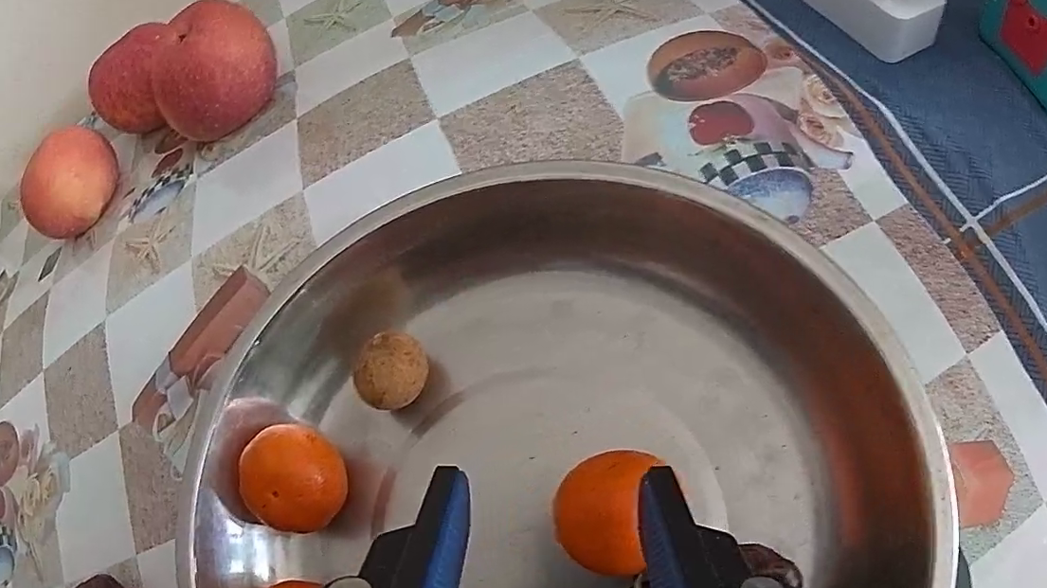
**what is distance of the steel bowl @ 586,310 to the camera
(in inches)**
7.6 inches.

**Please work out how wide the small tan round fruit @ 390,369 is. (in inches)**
0.9 inches.

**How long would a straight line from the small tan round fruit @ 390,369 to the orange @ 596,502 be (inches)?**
3.0 inches.

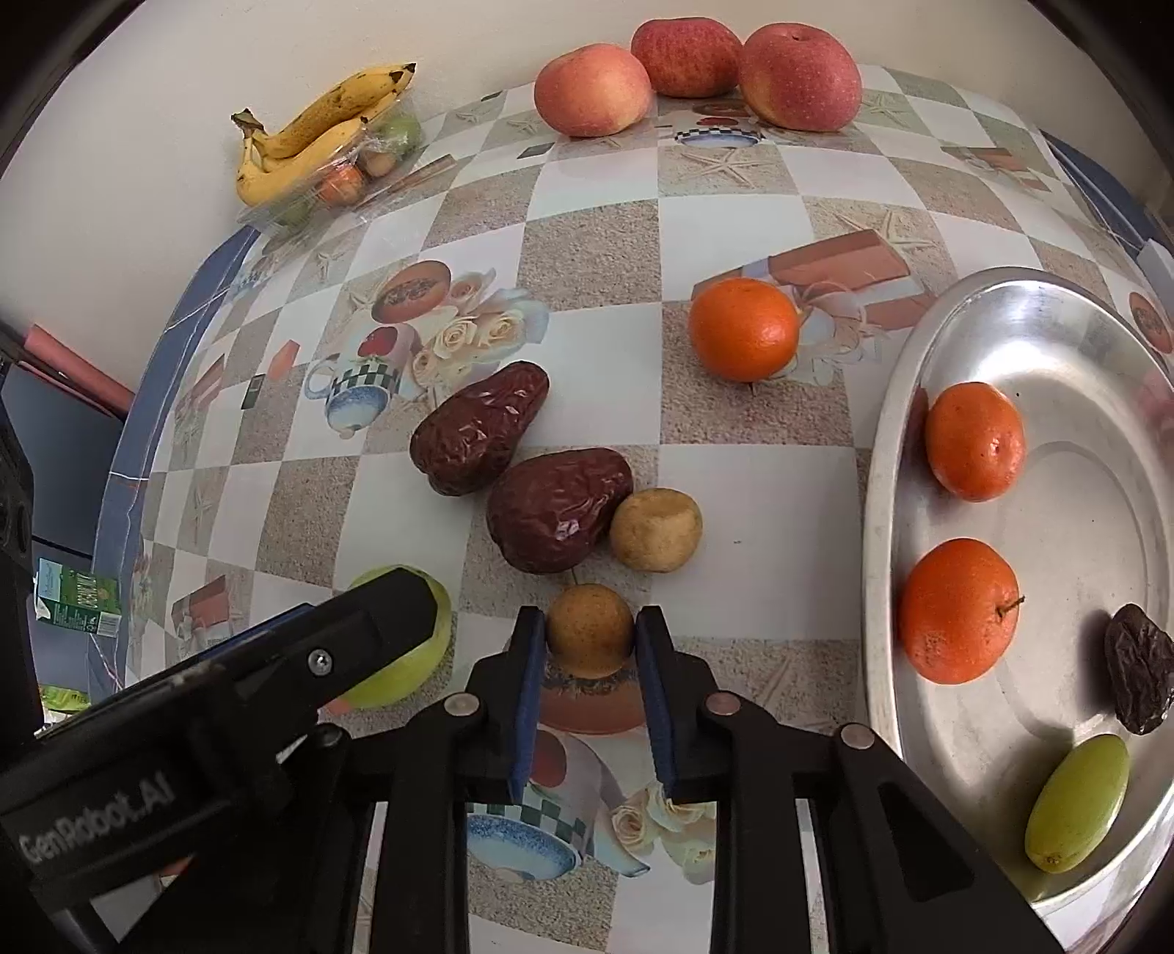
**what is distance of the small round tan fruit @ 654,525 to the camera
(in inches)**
4.6 inches.

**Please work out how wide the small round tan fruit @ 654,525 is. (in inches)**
1.0 inches.

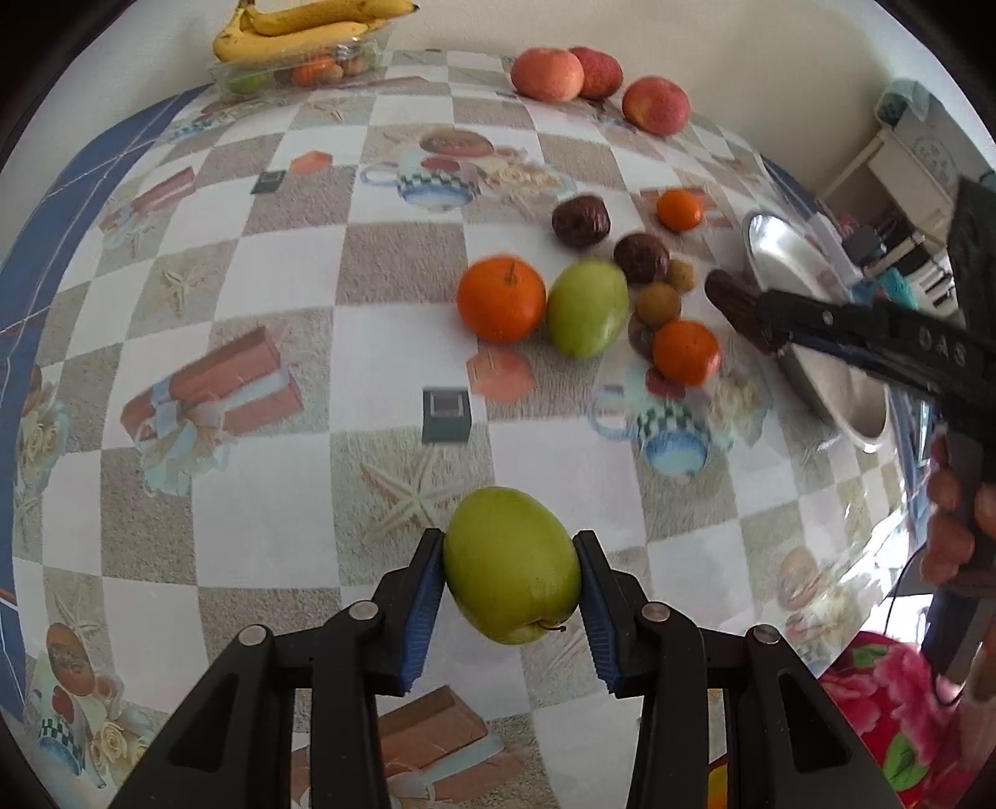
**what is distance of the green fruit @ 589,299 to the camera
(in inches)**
5.9 inches.

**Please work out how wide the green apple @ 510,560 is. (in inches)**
1.4 inches.

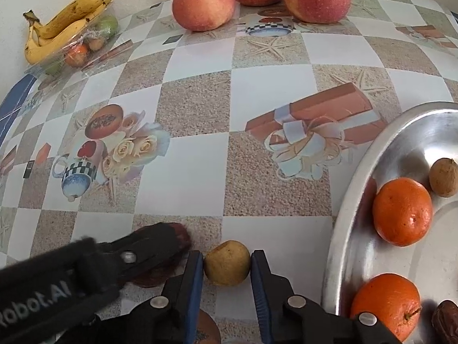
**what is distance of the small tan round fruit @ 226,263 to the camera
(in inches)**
4.4 inches.

